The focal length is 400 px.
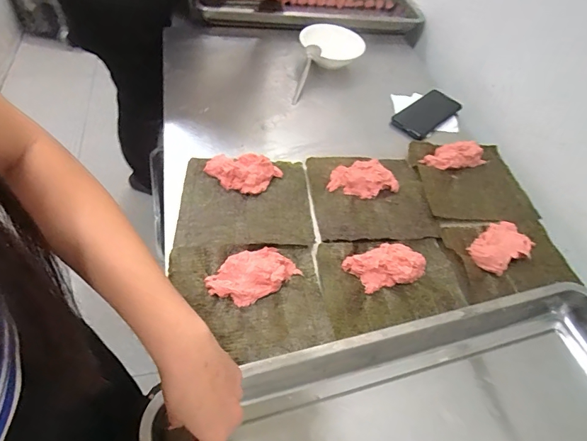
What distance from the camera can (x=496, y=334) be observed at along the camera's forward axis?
0.52 meters

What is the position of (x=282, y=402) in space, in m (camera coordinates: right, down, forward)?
(-0.013, 0.205, 0.452)

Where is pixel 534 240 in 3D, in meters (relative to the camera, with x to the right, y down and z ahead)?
(0.389, 0.032, 0.642)

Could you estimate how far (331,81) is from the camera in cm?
88.9

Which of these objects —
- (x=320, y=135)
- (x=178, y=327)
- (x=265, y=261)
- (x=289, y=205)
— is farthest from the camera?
(x=320, y=135)

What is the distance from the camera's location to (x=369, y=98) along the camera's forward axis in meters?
0.86

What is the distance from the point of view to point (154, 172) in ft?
3.46

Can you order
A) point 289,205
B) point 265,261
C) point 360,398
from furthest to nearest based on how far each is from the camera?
1. point 289,205
2. point 265,261
3. point 360,398

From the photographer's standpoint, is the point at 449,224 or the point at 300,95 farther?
the point at 300,95

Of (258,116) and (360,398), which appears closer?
(360,398)

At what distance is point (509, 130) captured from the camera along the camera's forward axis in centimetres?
76.1

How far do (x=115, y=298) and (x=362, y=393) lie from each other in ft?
0.99

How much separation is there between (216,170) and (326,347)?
33.3 cm

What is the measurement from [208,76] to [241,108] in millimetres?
123

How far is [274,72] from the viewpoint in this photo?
0.86 metres

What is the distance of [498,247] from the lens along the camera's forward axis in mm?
590

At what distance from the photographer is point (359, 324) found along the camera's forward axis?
1.689 ft

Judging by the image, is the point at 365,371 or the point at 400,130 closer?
the point at 365,371

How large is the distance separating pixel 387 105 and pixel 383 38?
0.24 m

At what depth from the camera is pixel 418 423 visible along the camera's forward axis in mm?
461

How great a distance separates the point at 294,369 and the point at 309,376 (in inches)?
0.79

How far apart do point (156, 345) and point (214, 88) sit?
63.3cm

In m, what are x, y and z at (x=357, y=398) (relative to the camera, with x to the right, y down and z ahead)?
(0.075, 0.208, 0.468)
